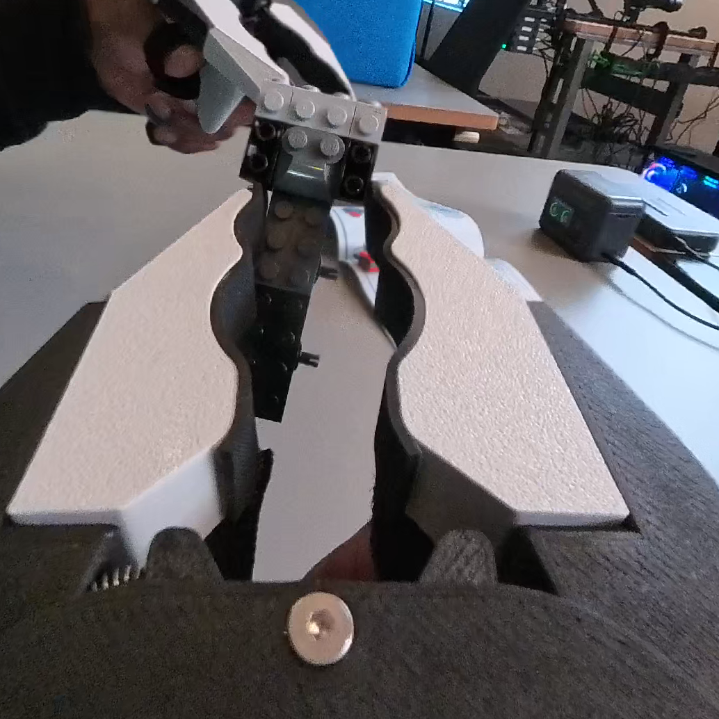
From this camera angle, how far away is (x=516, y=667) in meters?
0.056

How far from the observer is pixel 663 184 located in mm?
2525

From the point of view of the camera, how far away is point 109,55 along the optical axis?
30.4 cm

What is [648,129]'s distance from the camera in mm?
2951

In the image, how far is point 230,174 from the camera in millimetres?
510

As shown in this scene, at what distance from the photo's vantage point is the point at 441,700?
0.054 m

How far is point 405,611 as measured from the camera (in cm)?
5.9

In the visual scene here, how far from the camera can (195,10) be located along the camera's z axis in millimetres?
236
